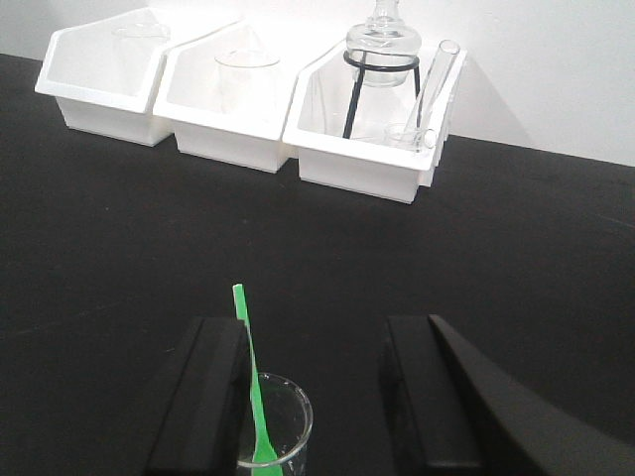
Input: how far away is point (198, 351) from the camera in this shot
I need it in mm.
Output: 105 millimetres.
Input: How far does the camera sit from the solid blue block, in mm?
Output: Solid blue block not found.
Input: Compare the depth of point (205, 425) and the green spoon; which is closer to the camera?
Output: Point (205, 425).
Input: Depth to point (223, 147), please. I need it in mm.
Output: 559 millimetres.
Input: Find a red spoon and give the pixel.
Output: Not found.
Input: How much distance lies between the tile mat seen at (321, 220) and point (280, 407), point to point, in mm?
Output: No tile mat in this image.
